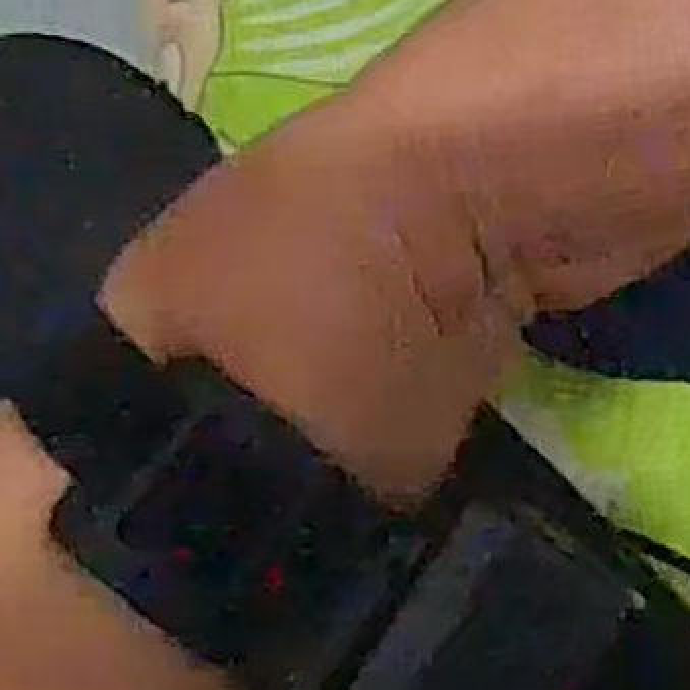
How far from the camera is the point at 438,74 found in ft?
0.655

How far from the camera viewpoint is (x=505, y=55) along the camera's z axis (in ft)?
0.649

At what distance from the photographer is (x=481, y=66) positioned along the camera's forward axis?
0.199m

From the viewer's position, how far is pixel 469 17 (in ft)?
0.658

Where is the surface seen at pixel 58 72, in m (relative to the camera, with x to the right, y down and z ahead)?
(-0.103, -0.098, 0.482)

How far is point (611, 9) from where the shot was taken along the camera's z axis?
195 mm

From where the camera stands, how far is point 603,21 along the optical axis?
19.5 cm

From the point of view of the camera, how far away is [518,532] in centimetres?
40.2

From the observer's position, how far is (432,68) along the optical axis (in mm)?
200

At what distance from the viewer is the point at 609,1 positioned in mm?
195
